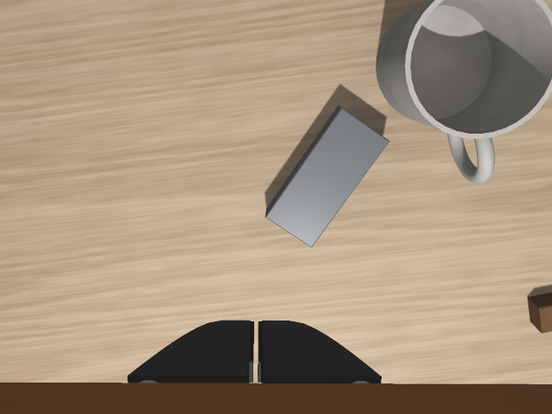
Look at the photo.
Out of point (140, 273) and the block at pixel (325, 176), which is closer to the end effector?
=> block at pixel (325, 176)
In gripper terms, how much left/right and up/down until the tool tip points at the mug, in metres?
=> right by 0.155, up by 0.068
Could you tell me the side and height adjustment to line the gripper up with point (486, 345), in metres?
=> right by 0.190, down by 0.155
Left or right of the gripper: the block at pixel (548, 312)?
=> right
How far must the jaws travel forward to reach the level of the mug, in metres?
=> 0.271
